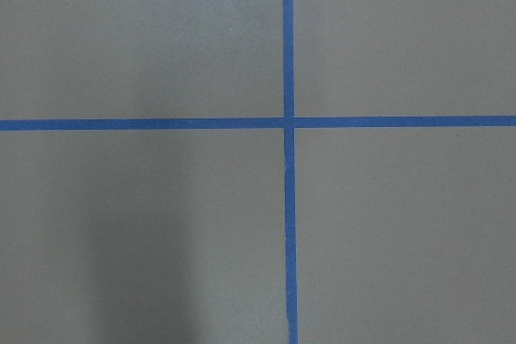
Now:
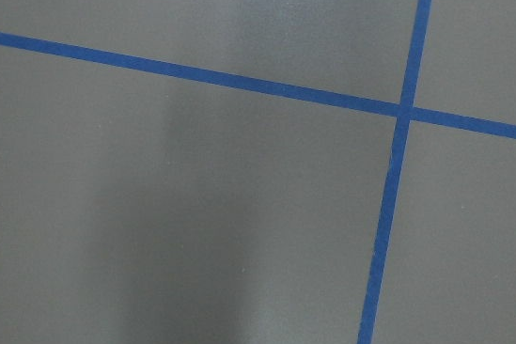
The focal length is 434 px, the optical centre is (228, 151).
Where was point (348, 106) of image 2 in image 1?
[244, 127]
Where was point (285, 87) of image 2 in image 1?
[192, 121]
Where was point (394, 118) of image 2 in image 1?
[281, 129]
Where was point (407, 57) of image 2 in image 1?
[282, 80]
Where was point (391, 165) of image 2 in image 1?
[286, 167]
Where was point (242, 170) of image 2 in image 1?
[170, 194]
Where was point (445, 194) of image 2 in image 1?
[331, 180]
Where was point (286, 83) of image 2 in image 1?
[192, 117]
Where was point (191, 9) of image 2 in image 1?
[104, 72]
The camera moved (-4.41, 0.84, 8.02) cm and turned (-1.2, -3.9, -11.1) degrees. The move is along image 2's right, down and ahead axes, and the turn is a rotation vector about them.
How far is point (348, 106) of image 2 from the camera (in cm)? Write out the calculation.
Match in image 1: (244, 127)
Lens distortion: small
Without the rotation = (244, 127) rotated by (1.2, 3.9, 11.1) degrees = (279, 124)
Parallax in x = 279 − 348 = -69 px
Pixels from centre = 279 − 228 = 51 px
Depth = (focal length × move right − pixels from centre × move ahead) ÷ parallax = (434 × (-4.41) − 51 × 8.02) ÷ (-69) = (-1913.94 − 409.02) ÷ (-69) = -2322.96 ÷ (-69) = 33.7 cm
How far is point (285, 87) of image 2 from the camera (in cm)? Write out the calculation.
Match in image 1: (192, 121)
Lens distortion: small
Without the rotation = (192, 121) rotated by (1.2, 3.9, 11.1) degrees = (229, 108)
Parallax in x = 229 − 285 = -56 px
Pixels from centre = 229 − 228 = 1 px
Depth = (focal length × move right − pixels from centre × move ahead) ÷ parallax = (434 × (-4.41) − 1 × 8.02) ÷ (-56) = (-1913.94 − 8.02) ÷ (-56) = -1921.96 ÷ (-56) = 34.3 cm
